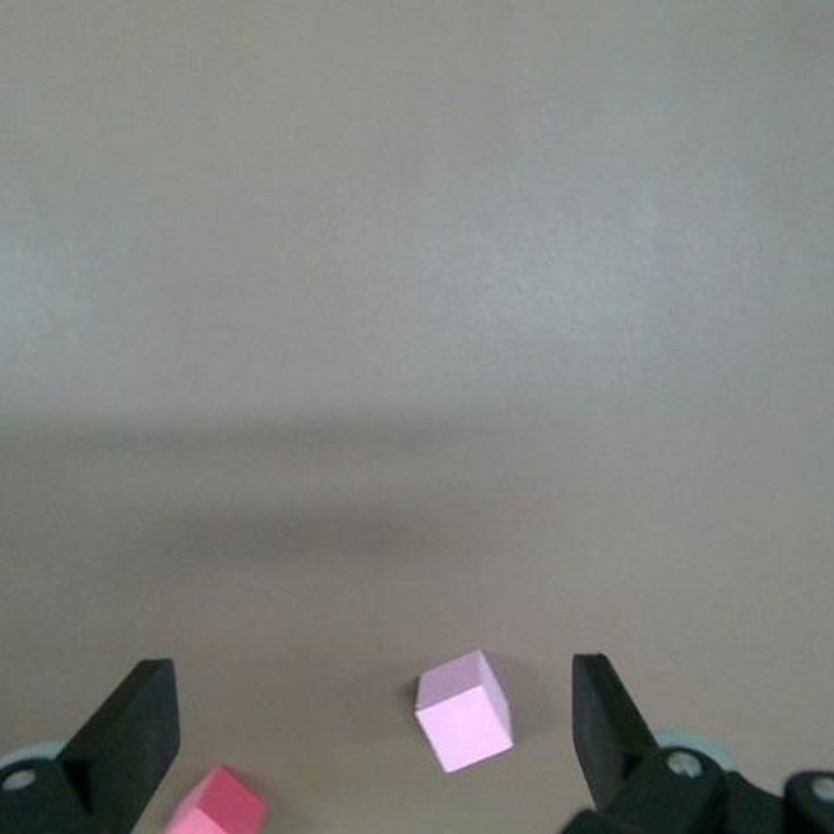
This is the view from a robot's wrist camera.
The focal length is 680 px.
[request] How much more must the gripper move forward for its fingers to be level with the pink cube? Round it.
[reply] 36 cm
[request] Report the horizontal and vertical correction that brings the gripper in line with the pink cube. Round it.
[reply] 5 cm to the right / 22 cm down
